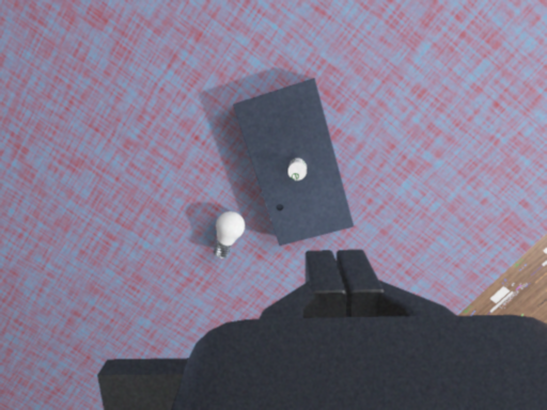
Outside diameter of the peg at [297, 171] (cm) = 1.2
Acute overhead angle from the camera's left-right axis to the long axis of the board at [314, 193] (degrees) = 73
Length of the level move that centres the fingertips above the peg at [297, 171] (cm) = 1.7
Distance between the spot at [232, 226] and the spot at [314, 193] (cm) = 6.3
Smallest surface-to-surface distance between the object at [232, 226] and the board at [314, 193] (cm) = 2.1
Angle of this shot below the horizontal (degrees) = 71
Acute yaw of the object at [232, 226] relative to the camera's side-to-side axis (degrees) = 70
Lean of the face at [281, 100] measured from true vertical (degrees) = 90
